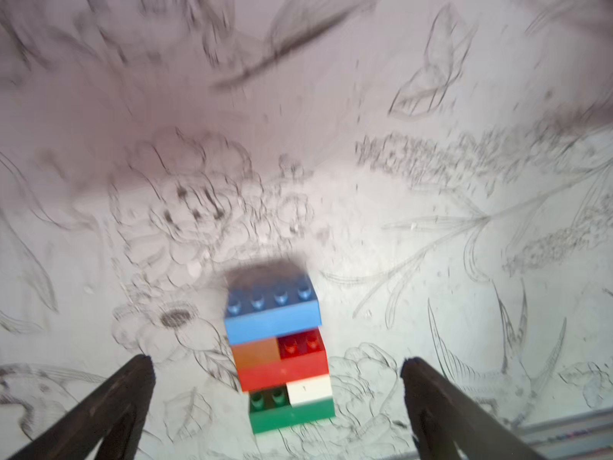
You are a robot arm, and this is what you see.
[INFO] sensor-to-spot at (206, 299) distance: 19.4 centimetres
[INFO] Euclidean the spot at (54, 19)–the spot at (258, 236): 17.4 centimetres
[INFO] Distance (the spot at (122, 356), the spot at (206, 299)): 8.3 centimetres
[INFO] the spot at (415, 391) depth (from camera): 9.2 centimetres
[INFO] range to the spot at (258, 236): 18.9 centimetres
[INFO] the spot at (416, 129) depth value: 18.8 centimetres
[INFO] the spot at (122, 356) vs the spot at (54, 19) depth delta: 5.9 centimetres
